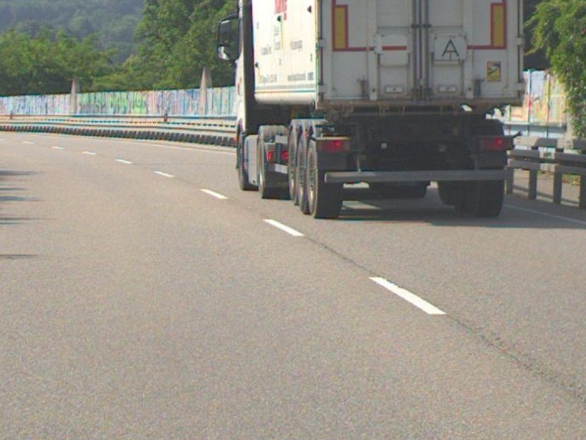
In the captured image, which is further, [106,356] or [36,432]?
[106,356]

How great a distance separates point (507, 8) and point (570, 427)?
2133 centimetres

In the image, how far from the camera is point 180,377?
16.0m

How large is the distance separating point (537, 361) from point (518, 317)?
3.08 meters

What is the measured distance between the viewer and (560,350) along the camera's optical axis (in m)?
17.5

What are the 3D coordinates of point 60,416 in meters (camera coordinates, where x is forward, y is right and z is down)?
(14.03, -1.12, 0.94)

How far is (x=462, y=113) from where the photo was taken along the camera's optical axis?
116 ft

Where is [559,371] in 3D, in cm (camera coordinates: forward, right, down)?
(1615, 146, 83)

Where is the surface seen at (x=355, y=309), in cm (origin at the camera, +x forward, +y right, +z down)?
(2075, 44, 63)

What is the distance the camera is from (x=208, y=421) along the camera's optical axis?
13.9 m

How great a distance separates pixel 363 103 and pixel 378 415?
826 inches

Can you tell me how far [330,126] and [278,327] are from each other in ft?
62.4

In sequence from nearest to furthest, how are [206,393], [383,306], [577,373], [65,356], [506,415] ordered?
[506,415]
[206,393]
[577,373]
[65,356]
[383,306]

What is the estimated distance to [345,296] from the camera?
72.8 ft

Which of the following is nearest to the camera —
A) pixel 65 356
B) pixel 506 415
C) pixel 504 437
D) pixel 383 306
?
pixel 504 437

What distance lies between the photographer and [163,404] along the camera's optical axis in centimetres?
1453

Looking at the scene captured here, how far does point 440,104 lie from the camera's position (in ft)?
114

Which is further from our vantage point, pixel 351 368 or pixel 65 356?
pixel 65 356

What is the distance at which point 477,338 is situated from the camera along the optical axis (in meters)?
18.3

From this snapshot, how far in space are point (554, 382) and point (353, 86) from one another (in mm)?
19199

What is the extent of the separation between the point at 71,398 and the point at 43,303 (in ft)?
21.8

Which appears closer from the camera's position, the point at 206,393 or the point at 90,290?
the point at 206,393

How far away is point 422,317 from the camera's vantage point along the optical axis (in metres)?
20.0
